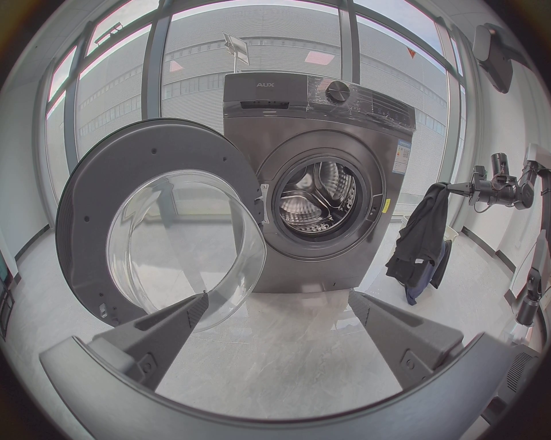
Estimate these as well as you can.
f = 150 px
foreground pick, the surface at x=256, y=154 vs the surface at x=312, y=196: the surface at x=256, y=154
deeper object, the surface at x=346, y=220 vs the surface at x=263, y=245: the surface at x=346, y=220
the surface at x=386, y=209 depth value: 467 millimeters
